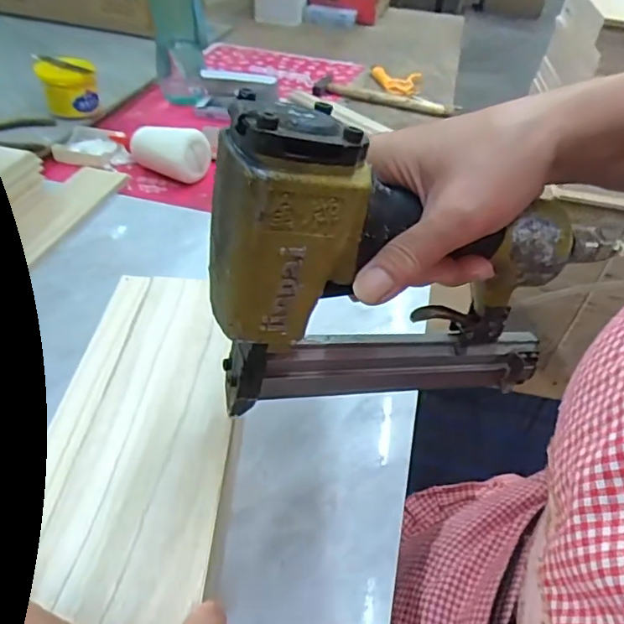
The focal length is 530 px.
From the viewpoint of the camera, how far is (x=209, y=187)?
0.68 meters

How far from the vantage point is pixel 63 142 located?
71.7 cm

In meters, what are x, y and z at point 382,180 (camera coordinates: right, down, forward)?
(0.034, -0.064, 0.255)

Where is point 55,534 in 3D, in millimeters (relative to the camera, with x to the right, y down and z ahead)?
(-122, 106, 249)

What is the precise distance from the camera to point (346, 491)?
35.0cm

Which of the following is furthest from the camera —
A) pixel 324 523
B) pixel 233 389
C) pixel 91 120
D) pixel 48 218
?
pixel 91 120

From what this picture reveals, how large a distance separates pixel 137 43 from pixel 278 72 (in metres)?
0.28

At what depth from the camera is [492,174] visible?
0.23 metres

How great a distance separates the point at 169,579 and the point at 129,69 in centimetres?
92.1

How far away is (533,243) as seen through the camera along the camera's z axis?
27.6 centimetres

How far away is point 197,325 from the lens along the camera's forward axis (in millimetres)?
364

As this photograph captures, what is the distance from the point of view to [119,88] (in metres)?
0.92

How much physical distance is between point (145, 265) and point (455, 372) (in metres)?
0.33

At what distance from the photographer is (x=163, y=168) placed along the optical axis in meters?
0.67

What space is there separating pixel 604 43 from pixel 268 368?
0.54 meters

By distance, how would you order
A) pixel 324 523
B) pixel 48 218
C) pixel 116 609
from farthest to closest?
pixel 48 218
pixel 324 523
pixel 116 609

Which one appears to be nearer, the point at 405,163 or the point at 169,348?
the point at 405,163

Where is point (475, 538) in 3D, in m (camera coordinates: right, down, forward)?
(0.107, 0.149, 0.345)

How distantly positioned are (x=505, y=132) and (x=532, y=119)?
1.4 cm

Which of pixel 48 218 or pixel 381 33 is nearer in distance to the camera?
pixel 48 218

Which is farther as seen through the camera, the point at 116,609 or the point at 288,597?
the point at 288,597

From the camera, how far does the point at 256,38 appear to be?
125.9cm

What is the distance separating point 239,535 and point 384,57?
1092 mm
